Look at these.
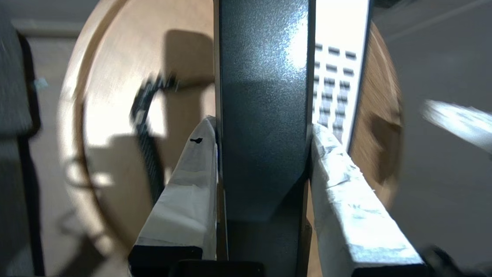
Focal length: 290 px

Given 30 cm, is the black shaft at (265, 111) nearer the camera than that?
Yes.
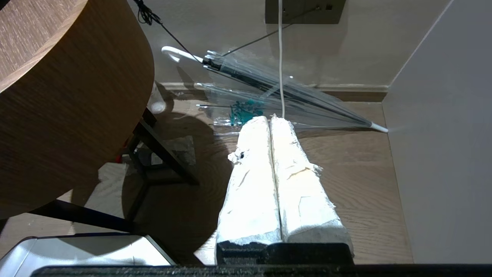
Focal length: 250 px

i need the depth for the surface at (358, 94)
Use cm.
~81.1 cm.
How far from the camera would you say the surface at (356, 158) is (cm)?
~75.6 cm.
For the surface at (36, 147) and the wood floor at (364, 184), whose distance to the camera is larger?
The wood floor at (364, 184).
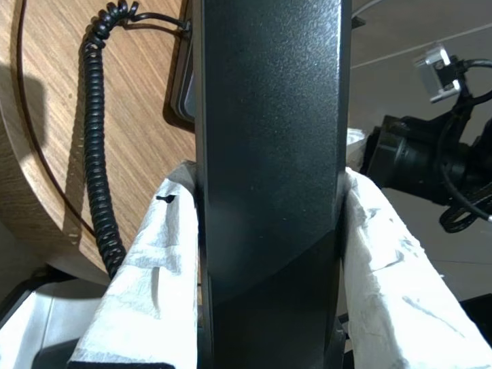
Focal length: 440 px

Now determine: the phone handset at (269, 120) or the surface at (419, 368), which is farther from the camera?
The phone handset at (269, 120).
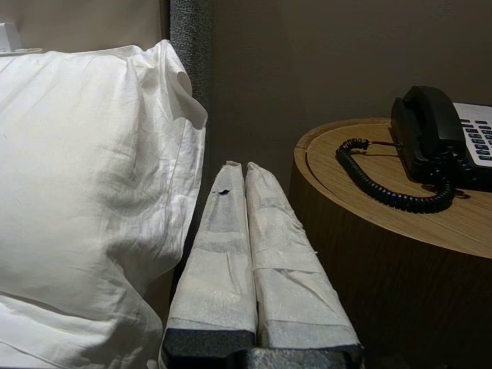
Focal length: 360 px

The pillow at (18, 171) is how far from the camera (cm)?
~30.3 cm.
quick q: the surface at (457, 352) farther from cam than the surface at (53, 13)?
No.
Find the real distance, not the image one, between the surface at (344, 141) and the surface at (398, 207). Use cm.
~15.2 cm.
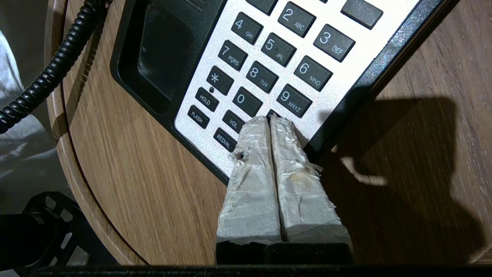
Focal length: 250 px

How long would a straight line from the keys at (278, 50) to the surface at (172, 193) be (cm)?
~14.0 cm.
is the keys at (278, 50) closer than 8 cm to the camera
No.
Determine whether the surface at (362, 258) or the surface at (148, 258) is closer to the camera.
The surface at (362, 258).
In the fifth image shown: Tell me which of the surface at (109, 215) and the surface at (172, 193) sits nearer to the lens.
The surface at (172, 193).
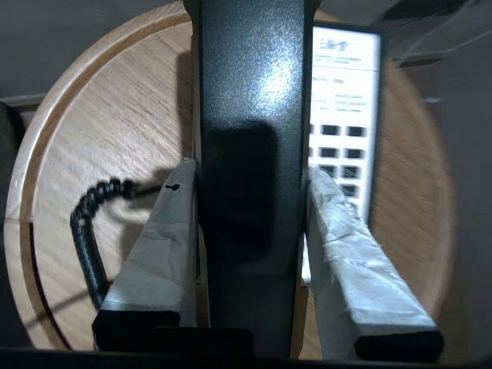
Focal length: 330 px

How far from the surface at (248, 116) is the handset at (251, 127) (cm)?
~0.4 cm.
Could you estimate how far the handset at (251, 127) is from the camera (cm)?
~12.1 cm.
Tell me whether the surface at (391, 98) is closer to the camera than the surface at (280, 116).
No.
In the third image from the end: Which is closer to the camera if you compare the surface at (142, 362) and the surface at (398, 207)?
The surface at (142, 362).
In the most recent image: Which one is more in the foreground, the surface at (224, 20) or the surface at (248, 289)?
The surface at (224, 20).
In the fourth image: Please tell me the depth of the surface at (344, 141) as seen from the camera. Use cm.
~54.8 cm.
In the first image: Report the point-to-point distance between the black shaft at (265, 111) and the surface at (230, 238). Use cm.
~6.0 cm.
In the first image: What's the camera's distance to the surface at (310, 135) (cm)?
~12.2 cm.
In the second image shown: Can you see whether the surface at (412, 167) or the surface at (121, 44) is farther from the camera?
The surface at (412, 167).
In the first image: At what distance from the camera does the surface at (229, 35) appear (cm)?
~11.1 cm.
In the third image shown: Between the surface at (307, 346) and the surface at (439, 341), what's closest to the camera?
The surface at (439, 341).
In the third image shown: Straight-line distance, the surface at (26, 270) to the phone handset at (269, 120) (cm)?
~87.7 cm.
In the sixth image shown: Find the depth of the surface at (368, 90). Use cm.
~28.1 cm.
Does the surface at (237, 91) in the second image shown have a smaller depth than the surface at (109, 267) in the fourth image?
No.
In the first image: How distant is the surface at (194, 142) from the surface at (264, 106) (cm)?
~3.2 cm.
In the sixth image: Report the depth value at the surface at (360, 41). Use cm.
~27.5 cm.
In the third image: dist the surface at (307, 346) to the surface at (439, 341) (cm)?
~5.8 cm.
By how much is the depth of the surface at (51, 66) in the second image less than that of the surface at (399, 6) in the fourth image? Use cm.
46.8 cm.
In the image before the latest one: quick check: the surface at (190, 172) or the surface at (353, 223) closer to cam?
The surface at (353, 223).
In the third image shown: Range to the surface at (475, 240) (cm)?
~95.4 cm.
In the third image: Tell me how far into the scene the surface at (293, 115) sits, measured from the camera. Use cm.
~11.6 cm.
